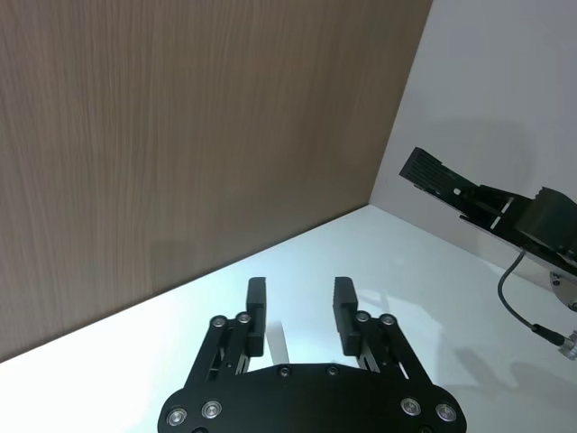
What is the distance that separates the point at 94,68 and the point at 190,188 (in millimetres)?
166

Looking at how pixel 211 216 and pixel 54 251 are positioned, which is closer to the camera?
pixel 54 251

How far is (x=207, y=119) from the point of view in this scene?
39.3cm

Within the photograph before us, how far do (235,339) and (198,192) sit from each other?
0.303 metres

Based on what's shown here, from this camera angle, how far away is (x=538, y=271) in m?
0.658

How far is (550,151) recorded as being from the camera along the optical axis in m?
0.578

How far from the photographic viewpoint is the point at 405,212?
0.789 metres

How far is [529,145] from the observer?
0.594 m

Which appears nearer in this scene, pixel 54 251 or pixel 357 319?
pixel 357 319

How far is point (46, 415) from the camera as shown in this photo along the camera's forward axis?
30.6 centimetres

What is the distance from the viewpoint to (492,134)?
24.64 inches

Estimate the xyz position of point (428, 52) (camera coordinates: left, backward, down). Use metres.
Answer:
(-0.265, -0.661, -0.310)

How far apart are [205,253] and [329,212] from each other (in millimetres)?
305

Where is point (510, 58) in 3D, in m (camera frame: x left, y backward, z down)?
(-0.366, -0.577, -0.263)

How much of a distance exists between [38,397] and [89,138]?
0.238 m

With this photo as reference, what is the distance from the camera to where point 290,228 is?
0.635 m

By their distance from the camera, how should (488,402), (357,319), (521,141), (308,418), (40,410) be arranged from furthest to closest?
(521,141) → (488,402) → (40,410) → (357,319) → (308,418)

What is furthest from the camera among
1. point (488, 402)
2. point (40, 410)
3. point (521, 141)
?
point (521, 141)

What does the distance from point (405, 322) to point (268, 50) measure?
1.321 feet

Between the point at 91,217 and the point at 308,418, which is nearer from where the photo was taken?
the point at 308,418

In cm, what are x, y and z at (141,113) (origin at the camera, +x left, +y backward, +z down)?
(13.8, -33.2, -9.9)

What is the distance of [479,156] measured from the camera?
25.65 inches

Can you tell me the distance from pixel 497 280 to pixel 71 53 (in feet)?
2.353
